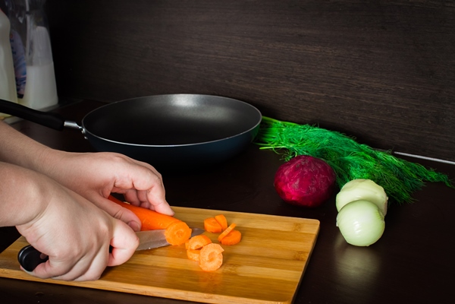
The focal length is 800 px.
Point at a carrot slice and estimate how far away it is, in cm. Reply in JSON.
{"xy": [211, 257], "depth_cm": 93.2}
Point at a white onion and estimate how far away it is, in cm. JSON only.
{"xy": [362, 194], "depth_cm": 103.2}
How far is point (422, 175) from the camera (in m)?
1.187
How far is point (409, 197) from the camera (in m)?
1.114
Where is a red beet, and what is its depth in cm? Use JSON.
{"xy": [305, 181], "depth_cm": 107.0}
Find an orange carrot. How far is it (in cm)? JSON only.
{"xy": [159, 223], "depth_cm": 100.0}
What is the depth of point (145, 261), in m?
0.951
